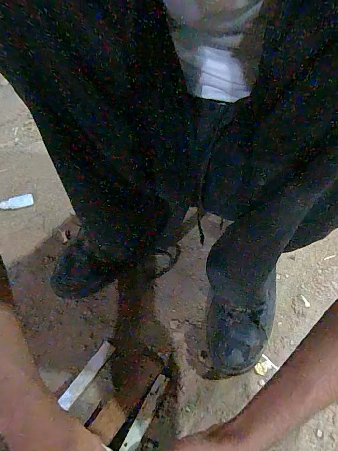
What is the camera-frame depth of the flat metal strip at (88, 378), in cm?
42.5
